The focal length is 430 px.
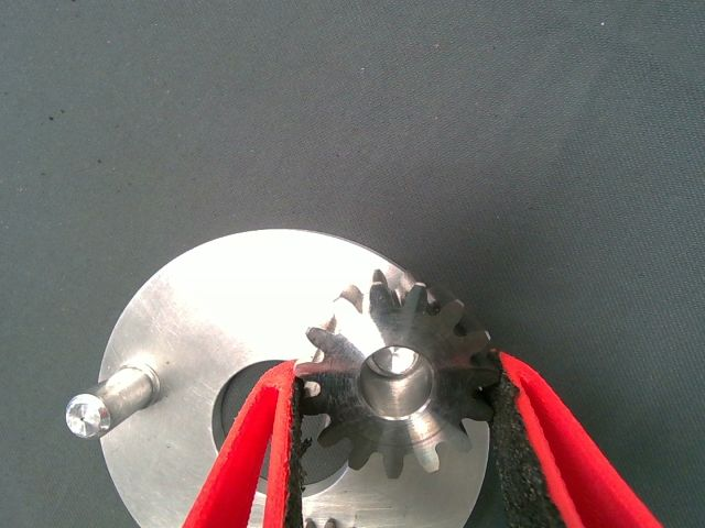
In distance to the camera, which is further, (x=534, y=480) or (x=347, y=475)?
(x=347, y=475)

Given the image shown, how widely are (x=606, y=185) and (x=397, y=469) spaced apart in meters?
0.102

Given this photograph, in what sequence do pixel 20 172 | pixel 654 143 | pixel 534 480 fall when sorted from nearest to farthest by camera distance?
1. pixel 534 480
2. pixel 654 143
3. pixel 20 172

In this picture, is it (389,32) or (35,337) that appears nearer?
(389,32)

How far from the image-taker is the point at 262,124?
135 millimetres

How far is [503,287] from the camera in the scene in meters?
0.133

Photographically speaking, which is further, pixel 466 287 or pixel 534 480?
pixel 466 287

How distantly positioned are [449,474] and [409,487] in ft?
0.046

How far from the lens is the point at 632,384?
132 millimetres

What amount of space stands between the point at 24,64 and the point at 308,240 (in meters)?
0.115

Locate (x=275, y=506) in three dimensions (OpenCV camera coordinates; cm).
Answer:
(-1.2, 3.5, 6.3)

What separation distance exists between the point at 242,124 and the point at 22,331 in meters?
0.111

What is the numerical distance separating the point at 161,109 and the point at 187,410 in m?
0.102

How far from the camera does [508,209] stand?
0.427 feet

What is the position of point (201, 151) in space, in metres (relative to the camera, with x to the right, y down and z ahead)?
(-0.051, -0.039, 0.138)

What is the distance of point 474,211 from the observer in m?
0.131

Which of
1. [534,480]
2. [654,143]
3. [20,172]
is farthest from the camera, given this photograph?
[20,172]

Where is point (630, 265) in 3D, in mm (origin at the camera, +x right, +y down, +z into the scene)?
(84, -2, 128)

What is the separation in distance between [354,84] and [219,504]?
11.7 cm

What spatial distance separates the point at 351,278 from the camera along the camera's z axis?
13.4 centimetres

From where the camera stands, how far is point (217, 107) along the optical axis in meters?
0.136

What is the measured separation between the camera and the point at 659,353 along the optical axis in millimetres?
130

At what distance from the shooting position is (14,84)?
143 millimetres
